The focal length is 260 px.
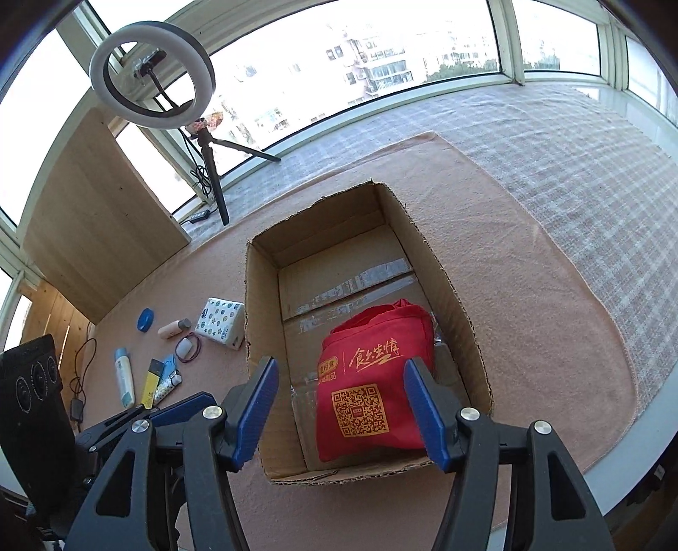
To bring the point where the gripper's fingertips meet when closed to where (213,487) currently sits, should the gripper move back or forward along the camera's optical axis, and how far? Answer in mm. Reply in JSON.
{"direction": "back", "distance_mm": 84}

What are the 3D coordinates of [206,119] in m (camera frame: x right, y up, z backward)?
(-0.252, 0.327, -0.361)

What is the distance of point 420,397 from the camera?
0.294 ft

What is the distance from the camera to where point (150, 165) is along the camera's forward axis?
17.97 inches

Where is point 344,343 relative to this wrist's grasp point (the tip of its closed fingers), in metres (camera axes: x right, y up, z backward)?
(0.002, -0.003, -0.078)

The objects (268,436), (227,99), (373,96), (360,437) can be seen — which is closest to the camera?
(360,437)

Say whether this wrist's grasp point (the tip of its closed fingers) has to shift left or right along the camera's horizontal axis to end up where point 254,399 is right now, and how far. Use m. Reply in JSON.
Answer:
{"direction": "left", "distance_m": 0.033}

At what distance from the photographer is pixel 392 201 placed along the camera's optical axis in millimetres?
252

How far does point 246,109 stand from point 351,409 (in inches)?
24.55

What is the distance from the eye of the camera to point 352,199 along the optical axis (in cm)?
28.1

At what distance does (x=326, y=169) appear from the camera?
438 millimetres

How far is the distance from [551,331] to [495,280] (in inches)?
3.10

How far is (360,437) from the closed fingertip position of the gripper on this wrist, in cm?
7.4

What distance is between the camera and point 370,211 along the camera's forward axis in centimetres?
29.6

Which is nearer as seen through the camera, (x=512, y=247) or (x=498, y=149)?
(x=512, y=247)

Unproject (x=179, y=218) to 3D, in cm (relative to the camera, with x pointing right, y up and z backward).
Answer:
(-42.5, 19.9, -57.5)

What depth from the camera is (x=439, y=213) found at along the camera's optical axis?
0.295m

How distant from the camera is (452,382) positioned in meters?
0.197

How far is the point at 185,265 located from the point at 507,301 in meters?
0.537

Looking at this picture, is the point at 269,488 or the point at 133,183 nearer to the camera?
the point at 269,488

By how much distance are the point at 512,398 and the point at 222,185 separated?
2.235 ft

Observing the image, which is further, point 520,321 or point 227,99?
point 227,99

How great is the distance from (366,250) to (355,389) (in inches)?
6.74

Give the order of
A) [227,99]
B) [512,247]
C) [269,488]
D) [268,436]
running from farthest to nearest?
1. [227,99]
2. [512,247]
3. [269,488]
4. [268,436]

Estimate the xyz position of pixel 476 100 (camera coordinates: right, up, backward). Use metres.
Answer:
(0.312, 0.447, -0.419)

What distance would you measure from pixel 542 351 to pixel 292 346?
0.251 meters

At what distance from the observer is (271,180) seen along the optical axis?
1.624 feet
